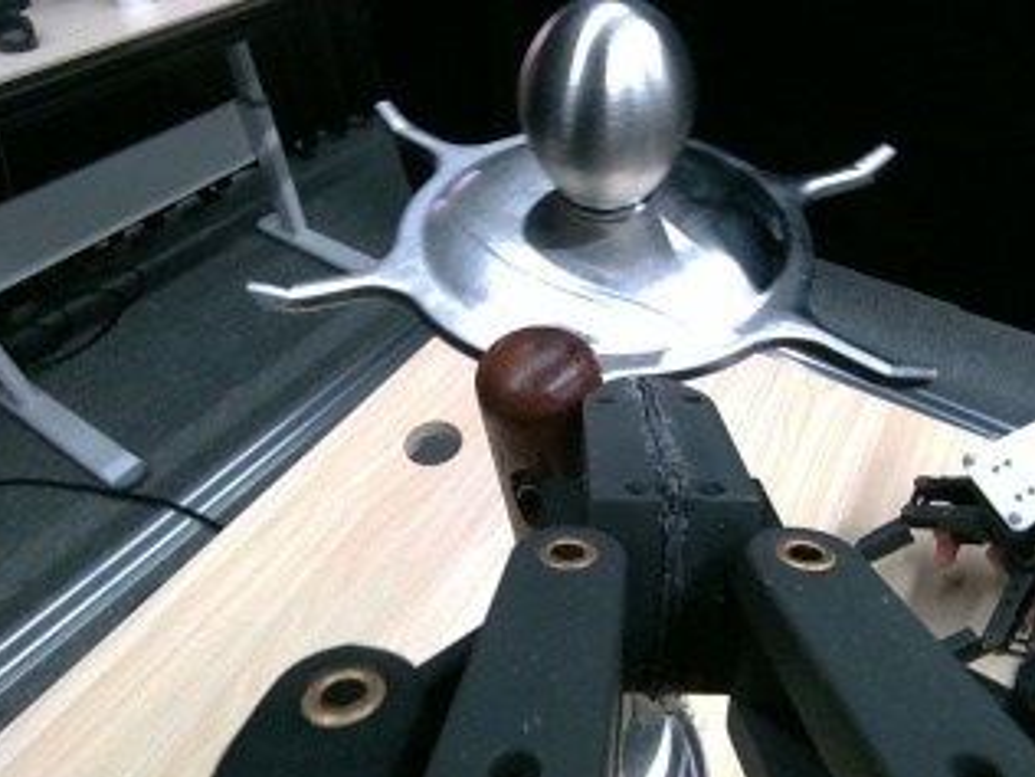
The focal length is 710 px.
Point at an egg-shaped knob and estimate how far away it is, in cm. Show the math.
Pixel: (607, 86)
Edge pixels: (519, 106), (692, 106)
Span in pixels = 692 - 519 = 173 px
Physical span ≈ 3.5 cm
Depth = focal length × physical span / span in pixels = 710 × 3.5 / 173 = 14.4 cm
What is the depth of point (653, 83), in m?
0.137
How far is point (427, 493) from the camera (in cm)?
58.0
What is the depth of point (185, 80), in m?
1.697
